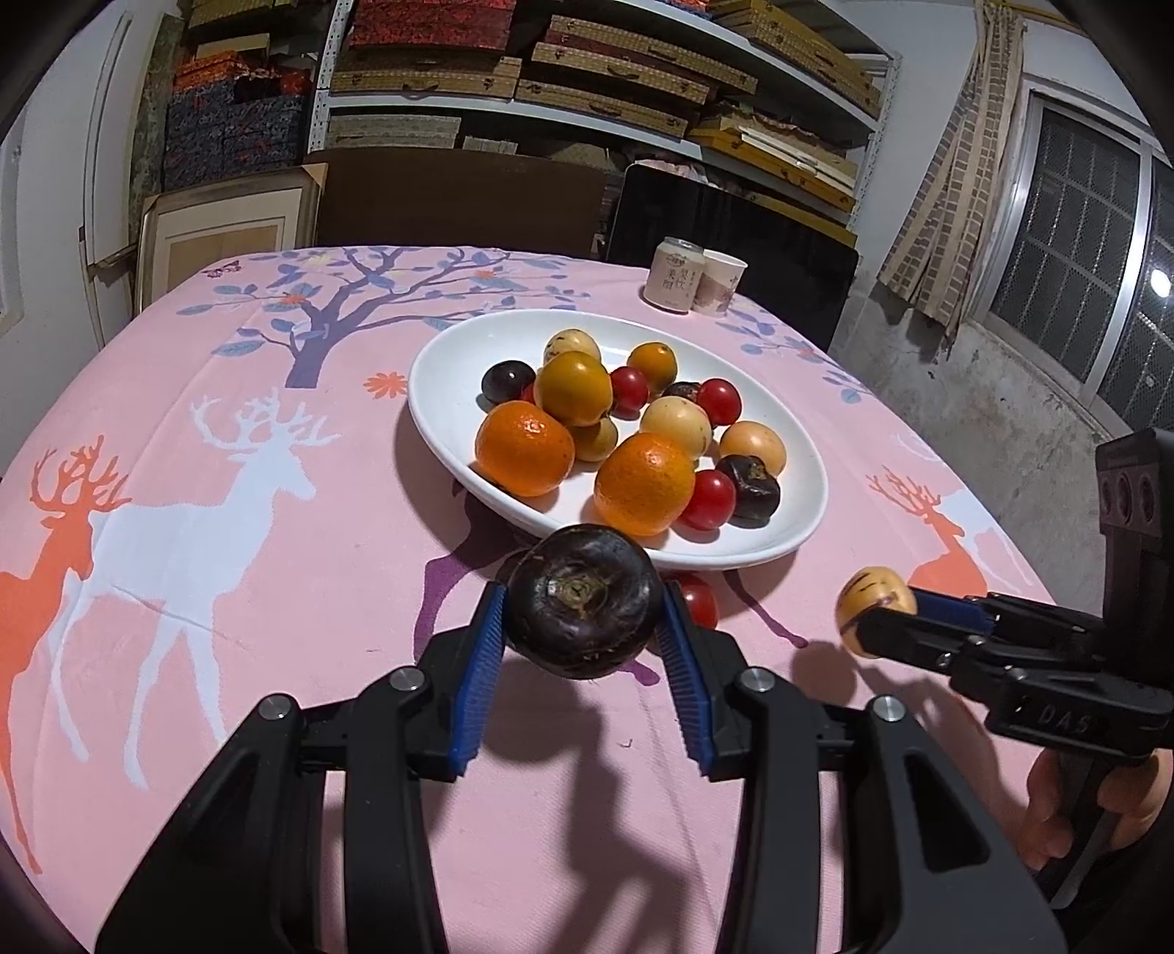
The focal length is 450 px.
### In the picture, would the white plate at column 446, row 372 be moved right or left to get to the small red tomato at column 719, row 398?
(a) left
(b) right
(b)

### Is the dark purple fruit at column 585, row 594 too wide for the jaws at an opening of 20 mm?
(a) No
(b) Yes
(b)

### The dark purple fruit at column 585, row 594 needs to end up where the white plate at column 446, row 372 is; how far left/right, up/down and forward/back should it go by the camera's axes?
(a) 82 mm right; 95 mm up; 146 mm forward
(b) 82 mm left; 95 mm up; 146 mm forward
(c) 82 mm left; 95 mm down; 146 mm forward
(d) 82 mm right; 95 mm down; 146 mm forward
(b)

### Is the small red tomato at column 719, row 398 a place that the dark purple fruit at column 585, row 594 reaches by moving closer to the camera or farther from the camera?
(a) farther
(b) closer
(a)

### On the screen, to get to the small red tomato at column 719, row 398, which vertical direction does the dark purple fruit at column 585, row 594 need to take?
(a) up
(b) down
(a)

